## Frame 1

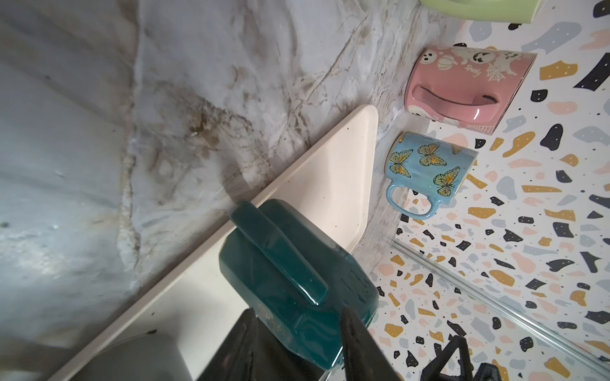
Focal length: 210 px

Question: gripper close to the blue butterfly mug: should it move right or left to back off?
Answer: left

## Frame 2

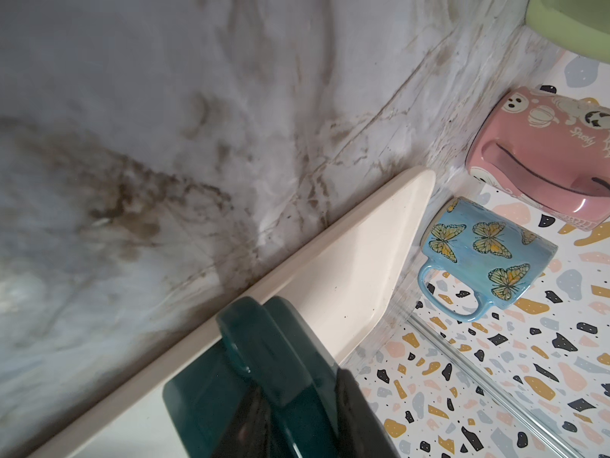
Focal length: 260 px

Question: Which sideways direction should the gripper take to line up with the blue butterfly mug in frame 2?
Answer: right

